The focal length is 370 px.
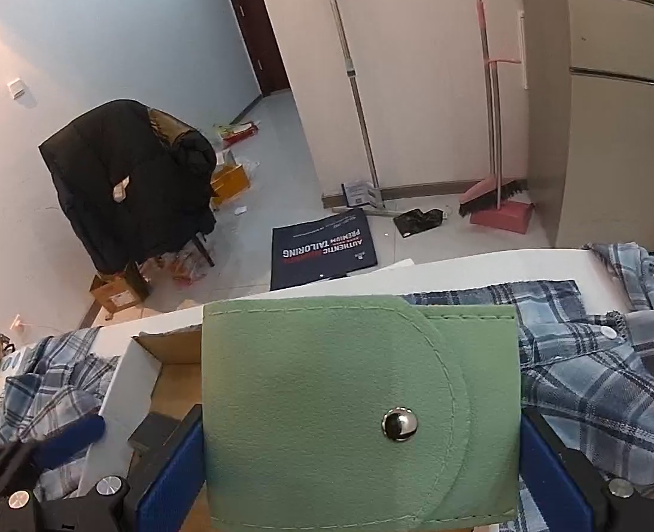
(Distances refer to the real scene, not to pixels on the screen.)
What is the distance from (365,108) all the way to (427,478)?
1.487m

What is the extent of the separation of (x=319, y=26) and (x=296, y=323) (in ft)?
4.713

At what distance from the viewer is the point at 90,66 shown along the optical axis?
1661 mm

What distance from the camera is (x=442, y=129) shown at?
138.5cm

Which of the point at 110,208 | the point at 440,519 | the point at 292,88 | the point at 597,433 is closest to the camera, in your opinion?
the point at 440,519

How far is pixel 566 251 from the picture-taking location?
0.873ft

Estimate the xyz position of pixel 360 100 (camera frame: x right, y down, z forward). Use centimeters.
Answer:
(12.1, -66.8, 137.1)

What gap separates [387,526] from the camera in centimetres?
8.4

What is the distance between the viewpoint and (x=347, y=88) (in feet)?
4.413

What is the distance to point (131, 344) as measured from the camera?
0.246m

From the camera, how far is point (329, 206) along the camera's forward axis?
177.7 cm

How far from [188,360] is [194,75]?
127.03 inches

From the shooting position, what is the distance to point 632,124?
0.747m

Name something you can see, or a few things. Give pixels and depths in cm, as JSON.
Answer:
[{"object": "green pouch", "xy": [360, 421], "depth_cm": 9.3}]

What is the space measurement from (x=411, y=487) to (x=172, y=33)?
131.79 inches

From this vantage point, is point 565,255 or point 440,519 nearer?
point 440,519

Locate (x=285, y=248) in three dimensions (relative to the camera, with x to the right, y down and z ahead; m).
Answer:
(-0.180, -0.078, 1.603)

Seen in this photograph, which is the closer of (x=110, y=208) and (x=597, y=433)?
(x=597, y=433)
